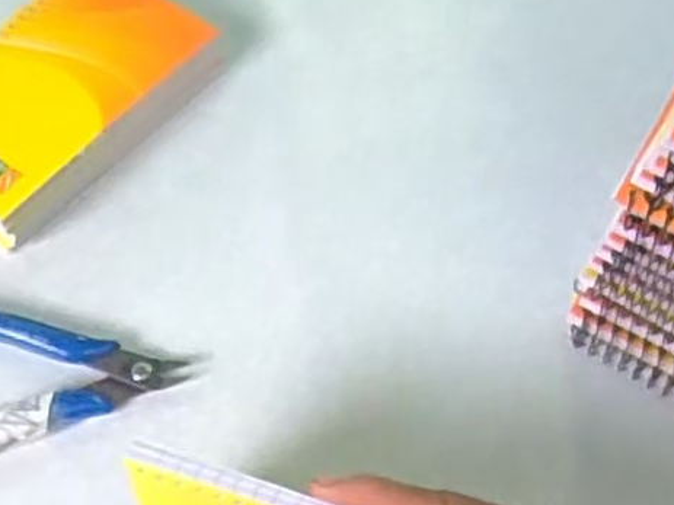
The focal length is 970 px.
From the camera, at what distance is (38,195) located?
40.1cm

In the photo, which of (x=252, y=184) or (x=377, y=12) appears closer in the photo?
(x=252, y=184)

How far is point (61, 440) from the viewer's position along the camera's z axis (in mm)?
375

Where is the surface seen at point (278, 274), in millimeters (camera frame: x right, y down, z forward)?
(-25, 9, 413)

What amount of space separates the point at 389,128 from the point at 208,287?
0.117 meters

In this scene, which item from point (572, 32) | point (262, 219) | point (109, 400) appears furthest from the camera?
point (572, 32)

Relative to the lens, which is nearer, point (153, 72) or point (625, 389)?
point (625, 389)

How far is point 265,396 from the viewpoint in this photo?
386 mm

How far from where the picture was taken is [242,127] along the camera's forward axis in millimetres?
450

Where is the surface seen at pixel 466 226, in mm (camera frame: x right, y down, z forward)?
(57, -12, 427)

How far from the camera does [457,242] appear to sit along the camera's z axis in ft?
1.389

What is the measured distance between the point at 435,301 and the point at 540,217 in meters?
0.063

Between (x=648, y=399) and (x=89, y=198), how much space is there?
9.86 inches

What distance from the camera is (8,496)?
1.200 ft

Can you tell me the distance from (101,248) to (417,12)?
0.659 feet

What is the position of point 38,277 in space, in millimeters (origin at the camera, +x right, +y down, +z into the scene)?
(-127, 10, 410)

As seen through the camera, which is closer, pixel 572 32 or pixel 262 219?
pixel 262 219

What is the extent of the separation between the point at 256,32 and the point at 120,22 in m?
0.072

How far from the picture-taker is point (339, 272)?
0.414 metres

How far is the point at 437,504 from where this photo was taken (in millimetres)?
285

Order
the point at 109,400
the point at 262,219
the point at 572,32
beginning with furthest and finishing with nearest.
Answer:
the point at 572,32
the point at 262,219
the point at 109,400

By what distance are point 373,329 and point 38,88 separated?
180mm

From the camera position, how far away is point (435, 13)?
490 mm
